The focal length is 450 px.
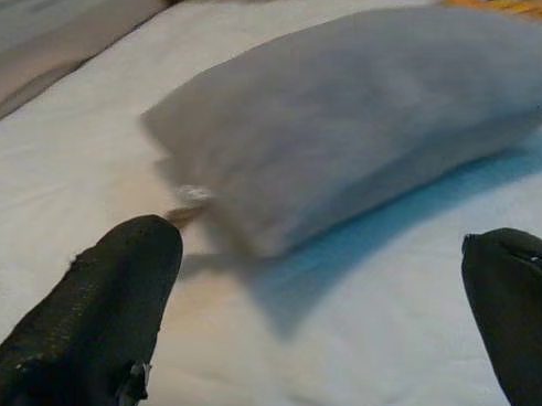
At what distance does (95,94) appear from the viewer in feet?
2.41

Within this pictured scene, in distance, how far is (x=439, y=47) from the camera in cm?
36.5

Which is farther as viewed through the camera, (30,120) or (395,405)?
(30,120)

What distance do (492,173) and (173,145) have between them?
12.36 inches

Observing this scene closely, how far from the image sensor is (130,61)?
0.84 metres

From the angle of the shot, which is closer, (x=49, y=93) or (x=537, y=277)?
(x=537, y=277)

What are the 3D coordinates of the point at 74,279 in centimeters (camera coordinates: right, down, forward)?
(-3.1, 1.2, 7.2)

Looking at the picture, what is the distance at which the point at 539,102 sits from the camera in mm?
382

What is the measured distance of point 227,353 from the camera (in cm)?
33.6

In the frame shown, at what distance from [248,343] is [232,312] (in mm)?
29

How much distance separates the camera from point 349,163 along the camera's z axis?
31.6 centimetres

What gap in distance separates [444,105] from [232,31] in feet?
2.23

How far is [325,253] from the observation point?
38.3 cm

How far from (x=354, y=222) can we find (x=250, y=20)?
72.8 cm

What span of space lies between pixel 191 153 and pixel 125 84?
0.47m

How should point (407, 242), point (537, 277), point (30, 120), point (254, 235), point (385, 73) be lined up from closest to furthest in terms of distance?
point (537, 277)
point (254, 235)
point (385, 73)
point (407, 242)
point (30, 120)

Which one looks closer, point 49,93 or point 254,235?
point 254,235

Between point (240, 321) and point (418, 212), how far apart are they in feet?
0.62

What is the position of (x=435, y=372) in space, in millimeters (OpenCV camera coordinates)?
(115, 119, 311)

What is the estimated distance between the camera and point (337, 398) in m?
0.31

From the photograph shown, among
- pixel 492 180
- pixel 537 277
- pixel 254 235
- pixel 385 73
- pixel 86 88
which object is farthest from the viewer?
pixel 86 88

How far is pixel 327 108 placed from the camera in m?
0.32

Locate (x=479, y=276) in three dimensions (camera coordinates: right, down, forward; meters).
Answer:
(0.044, 0.015, 0.093)
